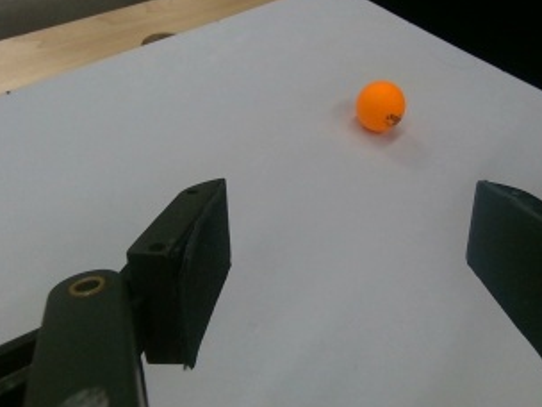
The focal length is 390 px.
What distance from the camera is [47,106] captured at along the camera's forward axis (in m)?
0.30

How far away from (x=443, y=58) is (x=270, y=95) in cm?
21.5

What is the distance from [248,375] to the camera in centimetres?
19.1

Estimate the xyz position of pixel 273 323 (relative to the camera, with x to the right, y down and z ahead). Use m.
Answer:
(0.002, 0.065, 0.209)

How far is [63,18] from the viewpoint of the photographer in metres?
1.52

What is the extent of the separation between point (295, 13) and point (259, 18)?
4.6 centimetres

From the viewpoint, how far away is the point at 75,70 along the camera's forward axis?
1.069ft

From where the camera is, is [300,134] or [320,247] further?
[300,134]

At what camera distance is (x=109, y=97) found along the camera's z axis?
0.31 m

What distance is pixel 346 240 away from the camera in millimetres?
247

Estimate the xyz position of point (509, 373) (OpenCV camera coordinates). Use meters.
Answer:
(0.132, 0.095, 0.201)

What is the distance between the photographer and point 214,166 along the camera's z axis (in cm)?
27.6

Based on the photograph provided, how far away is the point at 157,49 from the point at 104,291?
0.34m

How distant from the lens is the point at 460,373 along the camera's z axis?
19.9 cm

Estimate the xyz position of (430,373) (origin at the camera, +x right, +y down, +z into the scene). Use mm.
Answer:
(85, 91, 198)

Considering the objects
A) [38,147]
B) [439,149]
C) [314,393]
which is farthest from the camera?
[439,149]

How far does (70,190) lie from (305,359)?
0.575 ft

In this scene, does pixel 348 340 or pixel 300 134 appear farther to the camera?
pixel 300 134

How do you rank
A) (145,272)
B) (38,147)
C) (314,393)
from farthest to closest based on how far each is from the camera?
(38,147) > (314,393) > (145,272)

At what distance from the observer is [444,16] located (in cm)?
50.5

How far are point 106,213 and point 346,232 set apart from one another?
149mm

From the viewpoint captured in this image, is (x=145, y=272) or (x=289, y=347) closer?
(x=145, y=272)

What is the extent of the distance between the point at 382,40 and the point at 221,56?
7.18 inches
